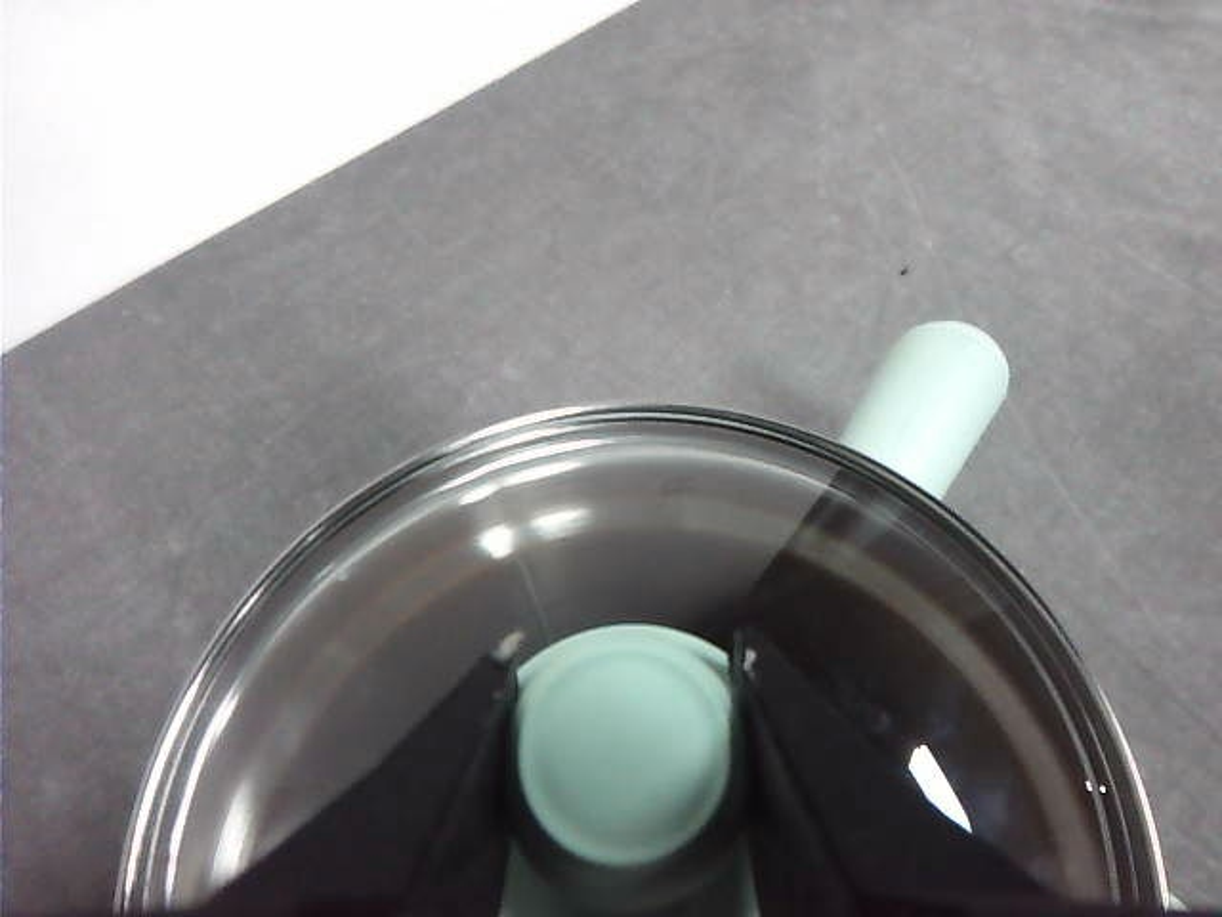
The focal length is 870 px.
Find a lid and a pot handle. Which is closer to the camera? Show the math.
Lid: pixel (562, 524), depth: about 17.0 cm
Pot handle: pixel (936, 392), depth: about 22.1 cm
Comparison: 17.0 < 22.1
Closer: lid
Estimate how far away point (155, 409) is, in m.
0.391
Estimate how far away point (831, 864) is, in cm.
8.4
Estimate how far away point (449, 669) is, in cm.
16.1
